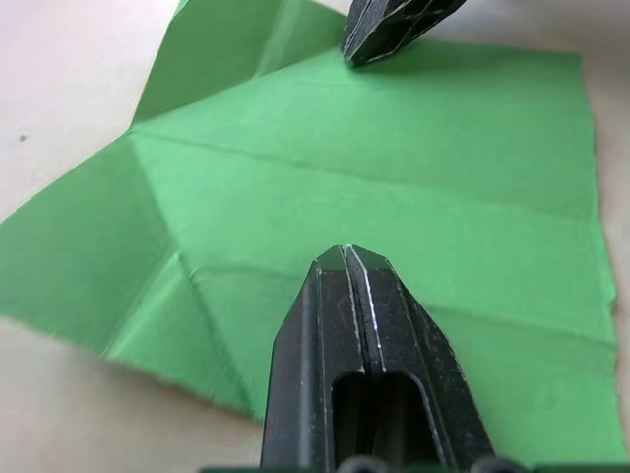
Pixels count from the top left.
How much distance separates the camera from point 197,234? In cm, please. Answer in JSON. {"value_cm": 10.3}
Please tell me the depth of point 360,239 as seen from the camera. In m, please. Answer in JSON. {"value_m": 0.105}
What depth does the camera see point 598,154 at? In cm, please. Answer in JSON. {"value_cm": 11.7}
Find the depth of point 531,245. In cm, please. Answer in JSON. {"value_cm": 10.4}
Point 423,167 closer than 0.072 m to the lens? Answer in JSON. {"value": false}
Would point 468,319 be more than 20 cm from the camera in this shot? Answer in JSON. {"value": false}
